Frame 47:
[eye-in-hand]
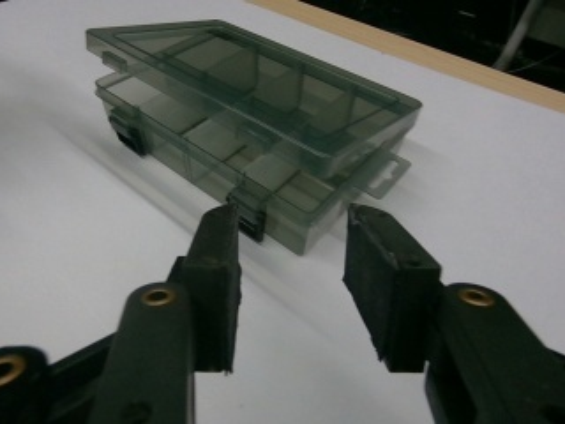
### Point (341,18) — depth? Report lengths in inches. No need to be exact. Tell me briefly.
Point (341,18) has a depth from the camera of 21 in.

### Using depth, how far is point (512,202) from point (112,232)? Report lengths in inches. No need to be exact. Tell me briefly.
Straight-line distance, point (512,202) to point (112,232): 11 in.

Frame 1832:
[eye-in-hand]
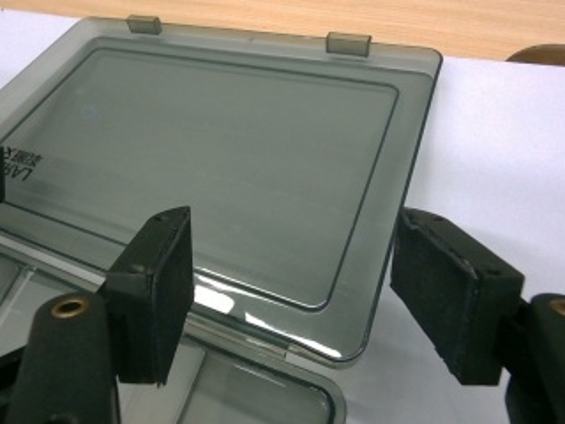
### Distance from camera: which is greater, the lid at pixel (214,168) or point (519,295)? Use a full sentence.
Of the lid at pixel (214,168) and point (519,295), the one sitting further away is the lid at pixel (214,168).

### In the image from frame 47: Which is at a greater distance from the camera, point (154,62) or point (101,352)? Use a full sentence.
Comparing point (101,352) and point (154,62), the more distant object is point (154,62).

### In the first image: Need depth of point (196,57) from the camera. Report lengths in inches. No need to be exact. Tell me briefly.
Point (196,57) sits 12 in from the camera.

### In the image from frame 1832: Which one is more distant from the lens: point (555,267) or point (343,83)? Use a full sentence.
Between point (555,267) and point (343,83), the greater distance from the camera belongs to point (343,83).

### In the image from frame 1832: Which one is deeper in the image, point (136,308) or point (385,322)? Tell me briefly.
For point (385,322) versus point (136,308), the deeper object is point (385,322).

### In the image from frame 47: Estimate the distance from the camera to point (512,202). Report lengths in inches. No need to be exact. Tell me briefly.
The picture puts point (512,202) at a depth of 11 in.

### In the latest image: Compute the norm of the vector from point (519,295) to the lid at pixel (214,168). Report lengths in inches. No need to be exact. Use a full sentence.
distance from point (519,295) to the lid at pixel (214,168) is roughly 5 in

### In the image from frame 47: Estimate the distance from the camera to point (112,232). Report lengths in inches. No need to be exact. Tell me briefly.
The distance from the camera to point (112,232) is 9 in.

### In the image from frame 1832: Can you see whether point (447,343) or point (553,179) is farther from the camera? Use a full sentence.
Of point (447,343) and point (553,179), the one farther from the camera is point (553,179).

